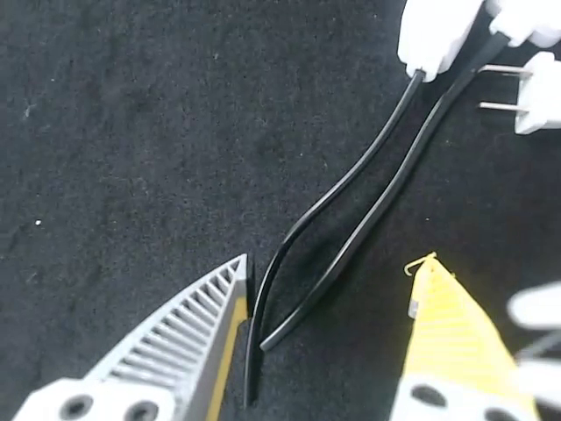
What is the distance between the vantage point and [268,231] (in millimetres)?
150

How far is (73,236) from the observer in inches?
6.65

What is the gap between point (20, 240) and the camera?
6.89 inches

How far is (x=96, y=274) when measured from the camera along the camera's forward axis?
16.4cm

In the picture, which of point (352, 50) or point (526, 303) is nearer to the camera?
point (526, 303)

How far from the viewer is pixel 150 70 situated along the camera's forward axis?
0.558ft

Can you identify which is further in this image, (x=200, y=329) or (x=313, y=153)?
(x=313, y=153)

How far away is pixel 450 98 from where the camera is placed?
5.47 inches

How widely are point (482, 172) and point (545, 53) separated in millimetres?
41

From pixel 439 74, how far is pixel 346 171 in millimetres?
47

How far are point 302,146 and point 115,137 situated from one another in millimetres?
81

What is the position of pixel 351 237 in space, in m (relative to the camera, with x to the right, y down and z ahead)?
(0.028, 0.011, 0.141)

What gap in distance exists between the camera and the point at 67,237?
0.170 meters

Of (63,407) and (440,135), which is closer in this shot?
(63,407)

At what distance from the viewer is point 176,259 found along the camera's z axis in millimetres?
157

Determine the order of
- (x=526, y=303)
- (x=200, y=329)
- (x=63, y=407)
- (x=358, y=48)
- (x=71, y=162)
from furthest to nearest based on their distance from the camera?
(x=71, y=162)
(x=358, y=48)
(x=526, y=303)
(x=200, y=329)
(x=63, y=407)

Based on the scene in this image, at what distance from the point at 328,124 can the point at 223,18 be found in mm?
64

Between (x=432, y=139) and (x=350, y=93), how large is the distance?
0.112ft

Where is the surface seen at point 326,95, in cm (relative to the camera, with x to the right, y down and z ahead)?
(2.1, -4.2, 15.1)

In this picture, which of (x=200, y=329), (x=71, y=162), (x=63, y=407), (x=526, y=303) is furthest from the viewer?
(x=71, y=162)

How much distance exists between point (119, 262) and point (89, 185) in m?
0.036

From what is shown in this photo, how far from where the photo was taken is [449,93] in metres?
0.139

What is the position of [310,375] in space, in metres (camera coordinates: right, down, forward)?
(0.014, 0.060, 0.141)
